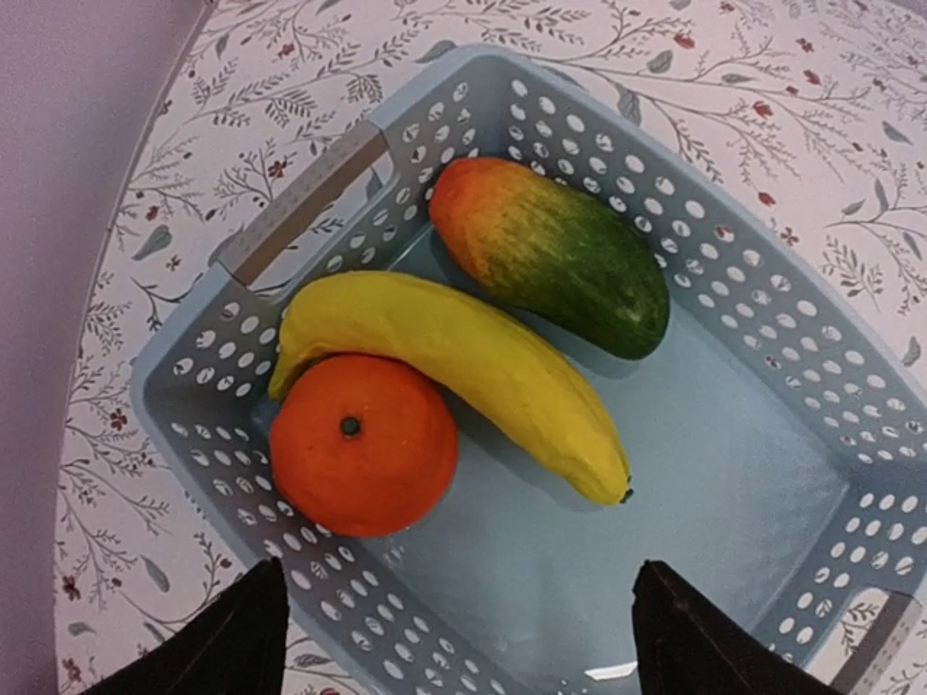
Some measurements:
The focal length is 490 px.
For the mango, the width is 55 mm.
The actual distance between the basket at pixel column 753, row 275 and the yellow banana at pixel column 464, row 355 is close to 120 mm.
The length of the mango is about 112 mm.
